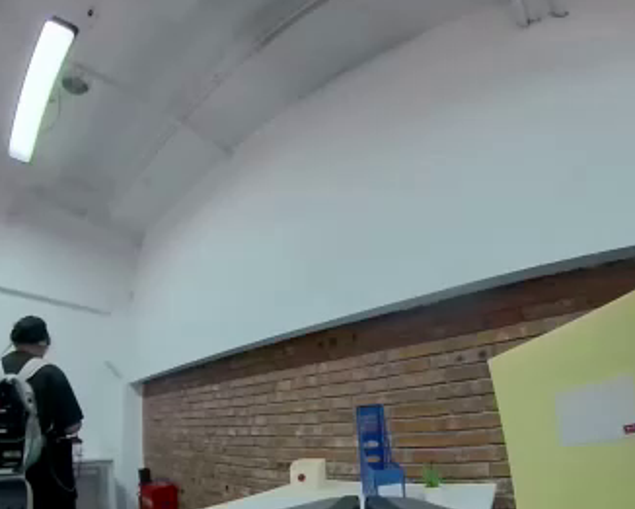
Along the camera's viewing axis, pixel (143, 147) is 240 centimeters out.
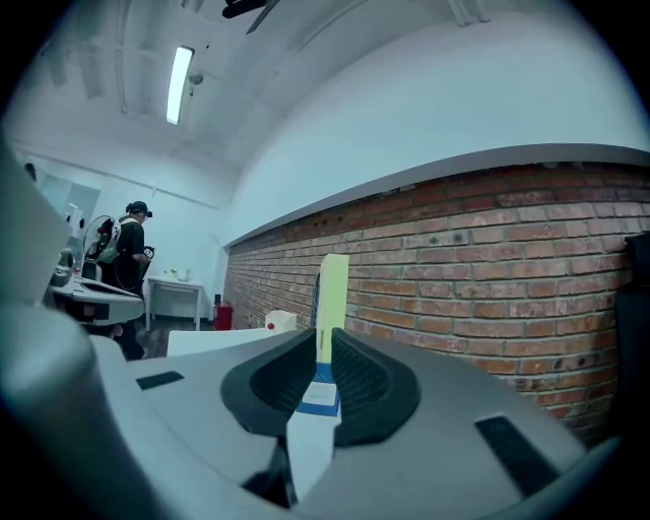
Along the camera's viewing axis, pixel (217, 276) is 236 centimeters out.
